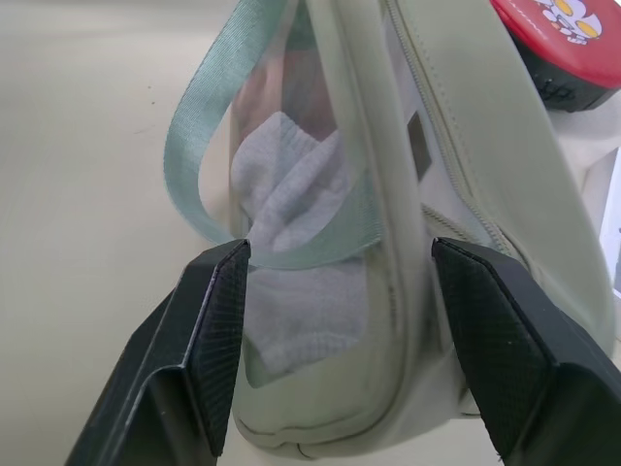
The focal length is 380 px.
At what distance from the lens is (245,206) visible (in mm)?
204

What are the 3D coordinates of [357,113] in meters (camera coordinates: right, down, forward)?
(0.014, -0.032, 0.104)

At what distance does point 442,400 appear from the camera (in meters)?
0.09

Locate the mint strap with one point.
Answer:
(181,163)

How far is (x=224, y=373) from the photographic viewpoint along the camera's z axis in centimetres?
7.3

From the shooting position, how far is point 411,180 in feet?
0.32

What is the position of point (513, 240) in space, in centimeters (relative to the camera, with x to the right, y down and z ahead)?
(5.7, 0.2, 10.6)

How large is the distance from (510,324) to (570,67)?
40.2 cm

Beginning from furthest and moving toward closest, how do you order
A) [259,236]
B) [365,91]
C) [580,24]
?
[580,24], [259,236], [365,91]

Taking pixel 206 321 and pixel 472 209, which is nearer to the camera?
pixel 206 321

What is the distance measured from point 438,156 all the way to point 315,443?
0.287 feet

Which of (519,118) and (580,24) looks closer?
(519,118)

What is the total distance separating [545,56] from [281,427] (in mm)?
395

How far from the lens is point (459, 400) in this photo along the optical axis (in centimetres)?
9.3

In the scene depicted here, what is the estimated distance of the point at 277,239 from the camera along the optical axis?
0.18 metres

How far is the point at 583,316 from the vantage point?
0.326ft

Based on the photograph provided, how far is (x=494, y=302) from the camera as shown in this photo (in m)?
0.07

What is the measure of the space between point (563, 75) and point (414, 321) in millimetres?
396
